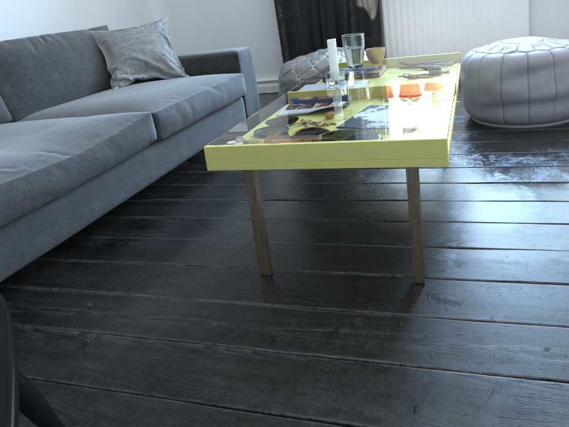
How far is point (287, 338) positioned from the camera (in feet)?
4.16

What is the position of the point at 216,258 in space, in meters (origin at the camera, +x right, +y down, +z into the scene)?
(-0.21, 0.14, 1.68)

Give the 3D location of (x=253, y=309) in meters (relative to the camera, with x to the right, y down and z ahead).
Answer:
(-0.08, 0.24, 1.40)

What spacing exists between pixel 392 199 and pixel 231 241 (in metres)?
0.59

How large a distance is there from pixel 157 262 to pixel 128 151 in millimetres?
509

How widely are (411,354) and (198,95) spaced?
67.6 inches

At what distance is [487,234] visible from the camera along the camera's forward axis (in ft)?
5.27

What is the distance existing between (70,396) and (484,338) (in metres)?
0.88

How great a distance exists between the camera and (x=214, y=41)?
14.2 ft

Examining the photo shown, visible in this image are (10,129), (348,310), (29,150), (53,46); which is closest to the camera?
(348,310)

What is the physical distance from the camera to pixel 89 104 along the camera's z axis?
2.43 m

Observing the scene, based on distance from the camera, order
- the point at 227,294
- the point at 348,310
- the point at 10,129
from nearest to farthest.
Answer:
the point at 348,310 < the point at 227,294 < the point at 10,129

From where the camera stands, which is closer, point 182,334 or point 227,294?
point 182,334

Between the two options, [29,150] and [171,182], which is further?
[171,182]

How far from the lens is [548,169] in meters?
2.02

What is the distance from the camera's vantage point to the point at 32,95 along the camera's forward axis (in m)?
2.49

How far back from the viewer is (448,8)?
369cm

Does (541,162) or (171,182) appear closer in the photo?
(541,162)

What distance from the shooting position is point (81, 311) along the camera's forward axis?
150 centimetres

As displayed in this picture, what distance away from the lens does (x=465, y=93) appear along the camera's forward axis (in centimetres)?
270

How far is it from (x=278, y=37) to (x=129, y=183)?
249 centimetres

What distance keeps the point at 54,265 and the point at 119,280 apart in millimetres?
302

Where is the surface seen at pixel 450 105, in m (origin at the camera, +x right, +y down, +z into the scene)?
(2.34, -1.52, 7.49)
